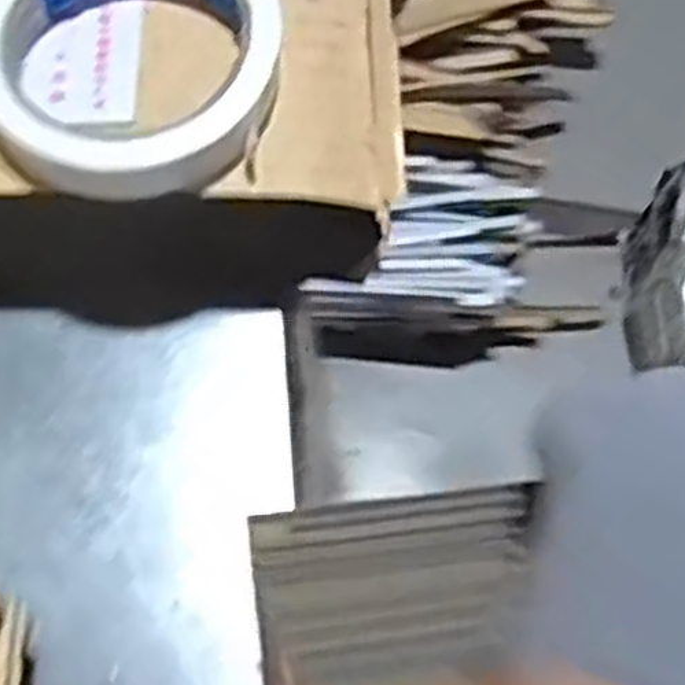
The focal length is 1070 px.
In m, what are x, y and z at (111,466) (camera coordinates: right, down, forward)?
(-0.080, 0.043, 0.370)

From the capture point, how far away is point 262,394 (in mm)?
390

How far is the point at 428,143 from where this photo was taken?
1316 millimetres

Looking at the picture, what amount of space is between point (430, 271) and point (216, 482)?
84.3cm

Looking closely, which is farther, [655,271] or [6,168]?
[655,271]

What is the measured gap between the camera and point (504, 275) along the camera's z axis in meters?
1.230

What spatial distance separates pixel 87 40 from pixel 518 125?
107.4 cm

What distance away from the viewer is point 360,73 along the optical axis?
1.213 ft

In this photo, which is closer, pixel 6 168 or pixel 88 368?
pixel 6 168

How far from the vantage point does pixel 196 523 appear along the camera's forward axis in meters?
0.372

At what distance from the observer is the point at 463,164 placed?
4.379ft

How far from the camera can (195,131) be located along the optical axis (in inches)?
13.32

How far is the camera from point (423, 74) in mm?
1329

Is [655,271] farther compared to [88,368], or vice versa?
[655,271]

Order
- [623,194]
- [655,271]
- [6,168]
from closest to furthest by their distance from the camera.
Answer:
1. [6,168]
2. [655,271]
3. [623,194]

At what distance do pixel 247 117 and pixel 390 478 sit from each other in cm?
92.6

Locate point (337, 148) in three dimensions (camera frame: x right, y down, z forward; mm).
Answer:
(-2, -65, 359)

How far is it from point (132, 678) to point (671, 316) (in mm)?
235

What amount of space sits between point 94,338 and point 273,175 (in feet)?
0.312

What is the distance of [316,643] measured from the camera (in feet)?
0.714

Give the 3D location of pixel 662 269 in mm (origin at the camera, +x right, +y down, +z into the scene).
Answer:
(123, -28, 422)

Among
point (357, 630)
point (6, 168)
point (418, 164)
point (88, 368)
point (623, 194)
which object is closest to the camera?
point (357, 630)
